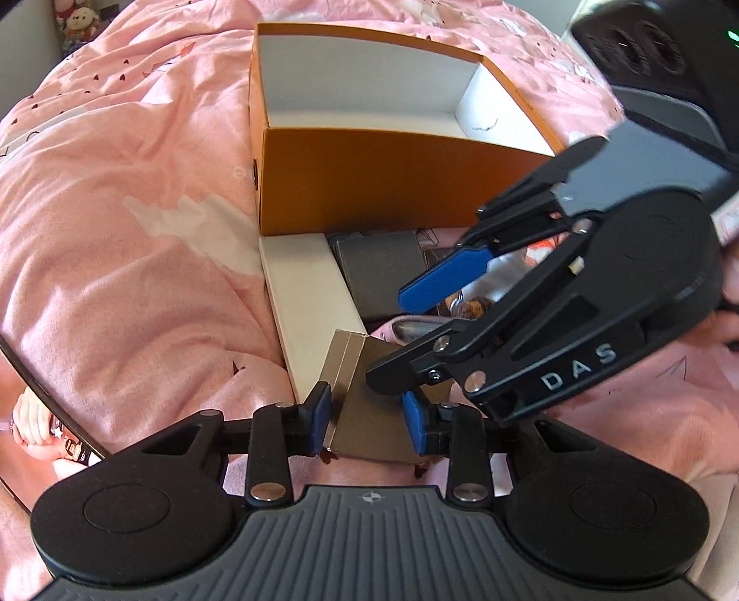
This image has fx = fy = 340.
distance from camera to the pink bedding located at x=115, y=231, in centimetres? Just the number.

16.9

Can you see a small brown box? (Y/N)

Y.

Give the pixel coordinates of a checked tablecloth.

Not found.

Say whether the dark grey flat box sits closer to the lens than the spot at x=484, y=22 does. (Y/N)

Y.

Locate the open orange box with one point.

x=379, y=185

